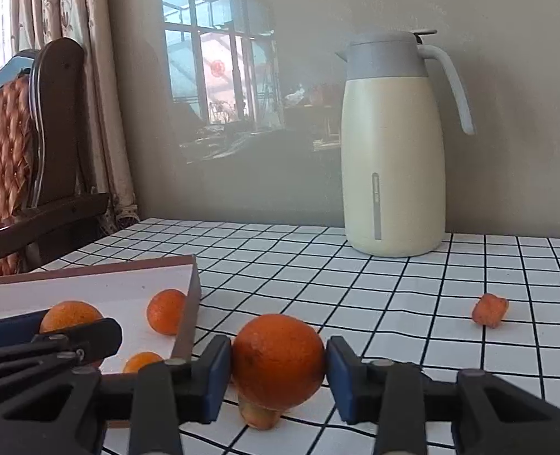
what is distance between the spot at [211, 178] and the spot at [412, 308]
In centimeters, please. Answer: Just about 48.3 cm.
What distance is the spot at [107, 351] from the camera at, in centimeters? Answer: The camera is 17.7 cm from the spot at [107, 351].
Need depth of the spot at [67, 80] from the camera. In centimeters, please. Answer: Roughly 72.0 cm from the viewpoint.
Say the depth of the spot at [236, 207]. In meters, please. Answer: Somewhere near 0.740 m.
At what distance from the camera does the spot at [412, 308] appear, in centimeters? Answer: 36.8 cm, roughly.
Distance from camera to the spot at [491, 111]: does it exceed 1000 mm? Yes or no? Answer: No
